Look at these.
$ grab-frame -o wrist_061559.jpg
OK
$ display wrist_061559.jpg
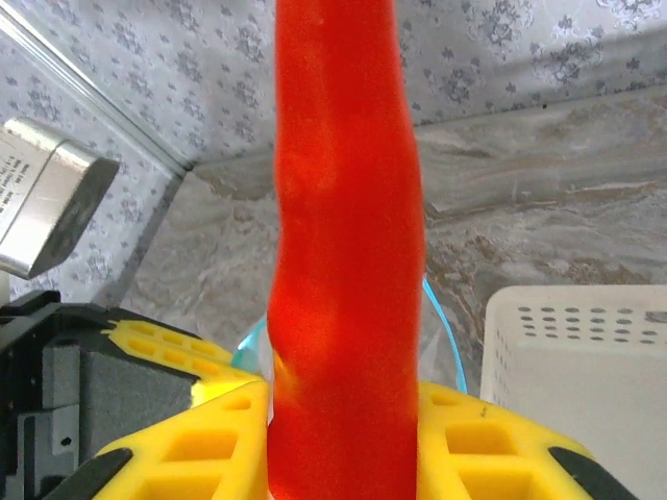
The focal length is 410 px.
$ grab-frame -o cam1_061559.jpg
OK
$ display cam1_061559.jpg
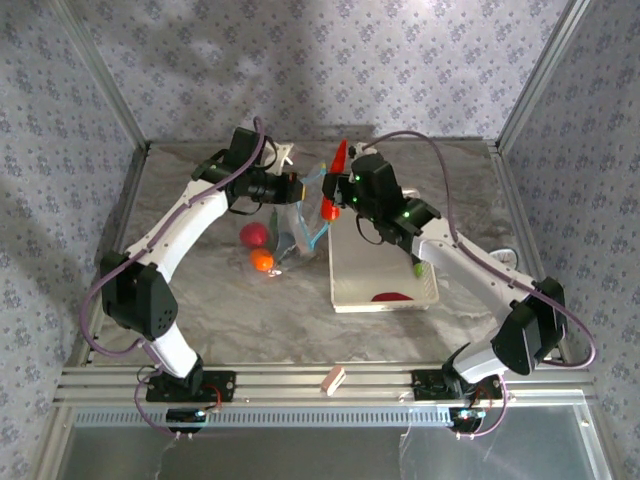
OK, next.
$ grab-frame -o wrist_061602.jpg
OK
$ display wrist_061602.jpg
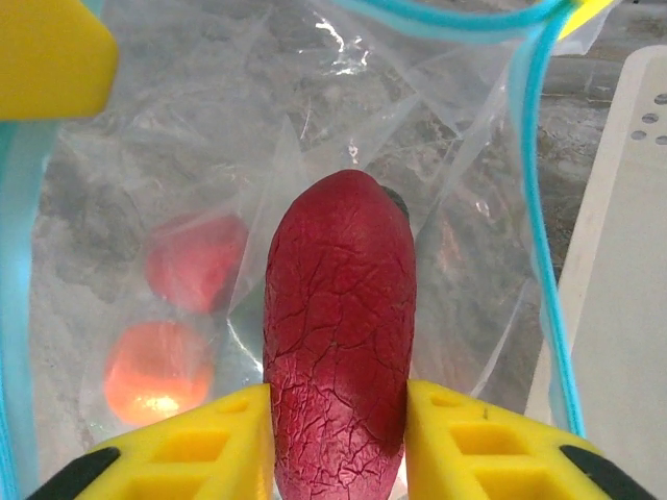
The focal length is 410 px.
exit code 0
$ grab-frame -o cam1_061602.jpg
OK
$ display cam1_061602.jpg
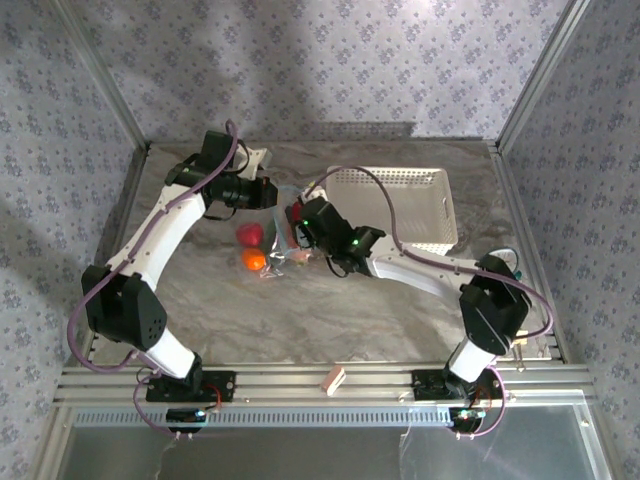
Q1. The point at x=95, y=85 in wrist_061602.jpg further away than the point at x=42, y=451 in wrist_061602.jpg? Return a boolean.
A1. false

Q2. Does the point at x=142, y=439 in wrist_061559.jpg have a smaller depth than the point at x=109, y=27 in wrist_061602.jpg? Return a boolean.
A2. true

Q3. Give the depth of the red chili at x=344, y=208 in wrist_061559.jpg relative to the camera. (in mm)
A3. approx. 56 mm

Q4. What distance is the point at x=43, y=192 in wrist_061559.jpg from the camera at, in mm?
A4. approx. 118 mm

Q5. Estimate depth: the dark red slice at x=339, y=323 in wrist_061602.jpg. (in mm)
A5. approx. 83 mm

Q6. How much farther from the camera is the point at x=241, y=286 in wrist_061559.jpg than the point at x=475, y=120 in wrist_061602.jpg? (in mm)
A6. 203 mm

